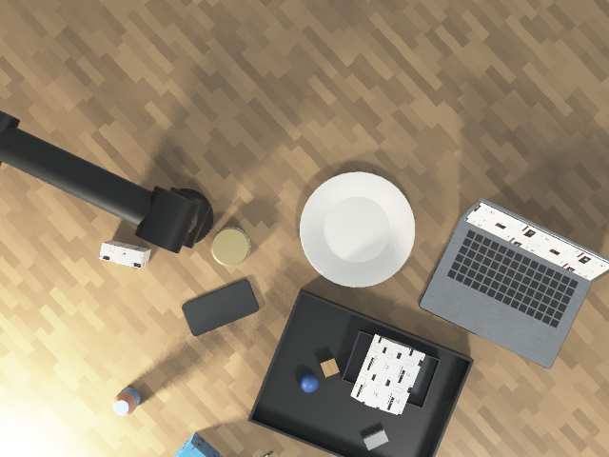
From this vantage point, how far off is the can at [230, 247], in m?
3.58

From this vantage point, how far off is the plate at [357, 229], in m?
3.61

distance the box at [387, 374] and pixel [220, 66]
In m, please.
0.76

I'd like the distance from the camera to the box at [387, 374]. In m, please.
3.52

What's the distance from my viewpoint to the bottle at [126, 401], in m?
3.47

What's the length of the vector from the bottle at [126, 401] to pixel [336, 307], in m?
0.49

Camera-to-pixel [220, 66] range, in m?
3.60

